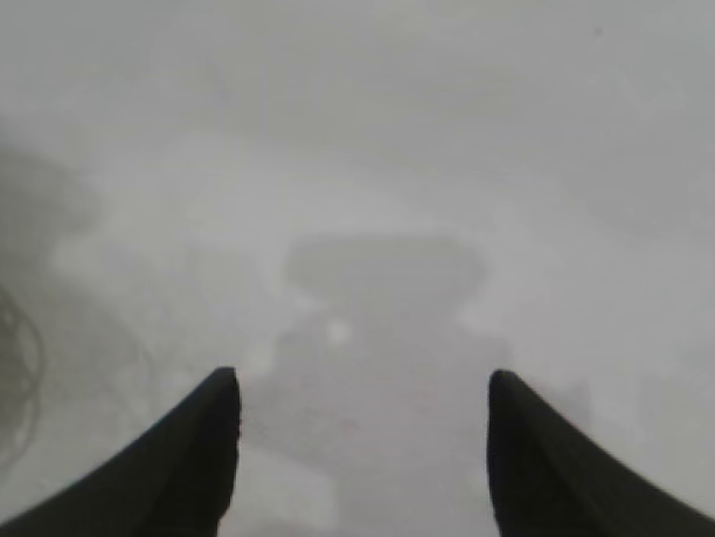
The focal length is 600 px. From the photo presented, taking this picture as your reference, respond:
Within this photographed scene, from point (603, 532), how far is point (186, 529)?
0.058 m

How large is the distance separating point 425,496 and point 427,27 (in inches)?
7.84

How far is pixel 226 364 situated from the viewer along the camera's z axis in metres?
0.253

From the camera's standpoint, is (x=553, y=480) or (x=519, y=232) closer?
(x=553, y=480)

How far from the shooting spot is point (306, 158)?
262mm

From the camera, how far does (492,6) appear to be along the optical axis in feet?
0.868

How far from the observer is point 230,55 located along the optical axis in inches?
10.63

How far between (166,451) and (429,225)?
0.181 metres

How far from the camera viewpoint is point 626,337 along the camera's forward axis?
0.800 feet

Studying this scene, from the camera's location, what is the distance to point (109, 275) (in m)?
0.261

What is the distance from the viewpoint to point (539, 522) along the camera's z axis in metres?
0.094

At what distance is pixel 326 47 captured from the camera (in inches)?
10.53

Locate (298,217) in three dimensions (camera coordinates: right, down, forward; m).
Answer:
(-0.025, -0.022, 0.259)

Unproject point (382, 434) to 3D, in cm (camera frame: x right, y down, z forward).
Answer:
(1.0, 6.7, 24.5)

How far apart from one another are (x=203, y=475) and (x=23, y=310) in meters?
0.202

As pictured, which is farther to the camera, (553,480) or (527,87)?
(527,87)

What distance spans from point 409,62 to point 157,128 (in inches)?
4.55

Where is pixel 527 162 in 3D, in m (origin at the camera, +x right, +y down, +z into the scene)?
(0.073, -0.046, 0.255)

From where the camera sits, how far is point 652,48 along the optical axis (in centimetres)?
25.8

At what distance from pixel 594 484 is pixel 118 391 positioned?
8.60 inches

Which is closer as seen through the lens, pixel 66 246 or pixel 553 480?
pixel 553 480
